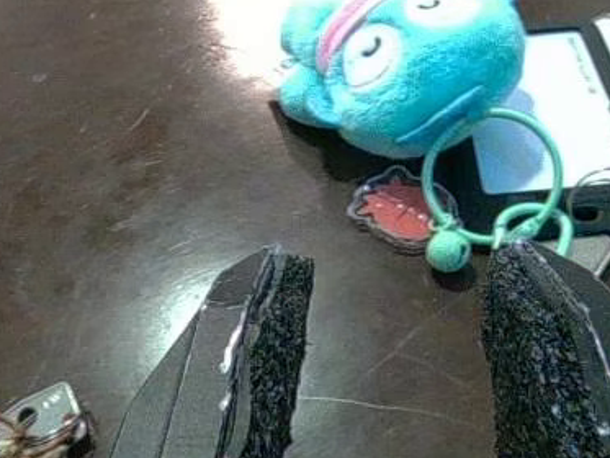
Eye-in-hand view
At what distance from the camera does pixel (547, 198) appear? About 203mm
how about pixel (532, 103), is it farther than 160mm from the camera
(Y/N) Y
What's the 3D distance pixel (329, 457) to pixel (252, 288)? About 91mm
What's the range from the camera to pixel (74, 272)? About 210mm
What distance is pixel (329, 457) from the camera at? About 168mm
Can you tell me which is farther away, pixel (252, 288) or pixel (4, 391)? Pixel (4, 391)
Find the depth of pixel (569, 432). About 73mm
